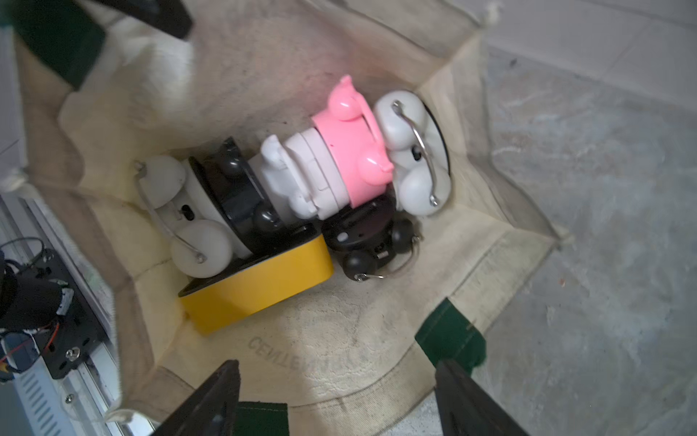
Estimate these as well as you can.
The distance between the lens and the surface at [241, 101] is 20.2 cm.
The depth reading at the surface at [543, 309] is 27.9 cm.
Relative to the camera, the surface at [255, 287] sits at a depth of 20.4 cm.
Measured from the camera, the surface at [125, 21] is 13.4 cm away.
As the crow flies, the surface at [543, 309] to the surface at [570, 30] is 41.3 cm.
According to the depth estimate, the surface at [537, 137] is 36.2 cm from the camera.
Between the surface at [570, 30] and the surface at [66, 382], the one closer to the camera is the surface at [66, 382].
